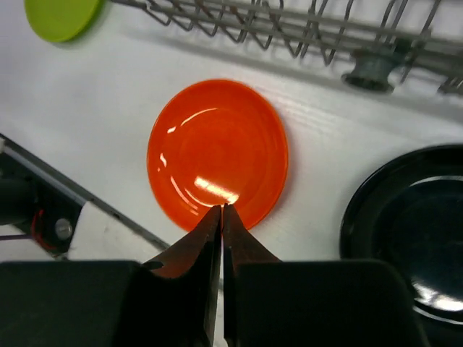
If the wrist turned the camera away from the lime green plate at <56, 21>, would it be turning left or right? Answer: right
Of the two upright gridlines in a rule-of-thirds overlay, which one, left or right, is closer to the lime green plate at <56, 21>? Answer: left
